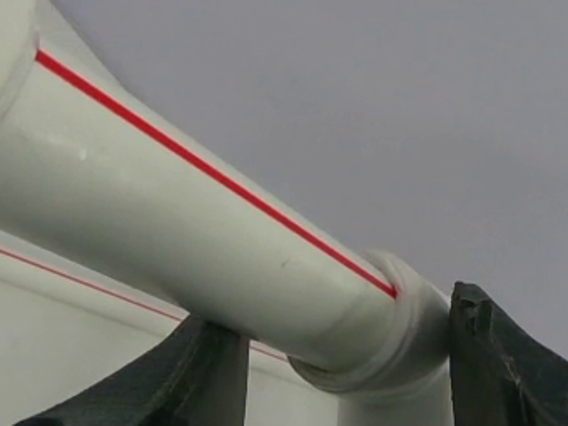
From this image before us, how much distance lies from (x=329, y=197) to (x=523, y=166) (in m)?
0.21

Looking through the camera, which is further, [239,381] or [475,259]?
[475,259]

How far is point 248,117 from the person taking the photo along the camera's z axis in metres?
0.69

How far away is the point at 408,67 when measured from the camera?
0.61m

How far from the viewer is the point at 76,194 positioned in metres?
0.09

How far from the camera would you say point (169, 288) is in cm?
10.8

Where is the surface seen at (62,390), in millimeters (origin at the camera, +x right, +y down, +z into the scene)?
(-170, 138, 528)

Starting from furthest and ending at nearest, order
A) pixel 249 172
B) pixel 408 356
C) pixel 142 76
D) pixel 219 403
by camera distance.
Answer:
pixel 249 172 > pixel 142 76 > pixel 408 356 > pixel 219 403

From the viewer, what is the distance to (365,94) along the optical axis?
0.64m

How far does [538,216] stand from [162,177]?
653mm

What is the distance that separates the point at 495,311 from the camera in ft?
0.40

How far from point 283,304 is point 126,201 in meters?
0.04

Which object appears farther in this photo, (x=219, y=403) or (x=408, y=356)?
(x=408, y=356)

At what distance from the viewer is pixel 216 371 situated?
0.348 ft

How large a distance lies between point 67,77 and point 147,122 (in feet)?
0.04

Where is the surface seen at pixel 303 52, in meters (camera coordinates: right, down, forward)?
(0.019, -0.153, 0.630)

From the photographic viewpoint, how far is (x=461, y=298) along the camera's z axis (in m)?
0.13

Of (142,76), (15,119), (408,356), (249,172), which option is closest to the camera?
(15,119)

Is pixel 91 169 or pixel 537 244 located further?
pixel 537 244

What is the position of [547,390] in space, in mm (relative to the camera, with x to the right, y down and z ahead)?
(35, 24, 84)

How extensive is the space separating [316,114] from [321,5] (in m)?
0.11

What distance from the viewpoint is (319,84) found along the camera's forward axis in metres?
0.65
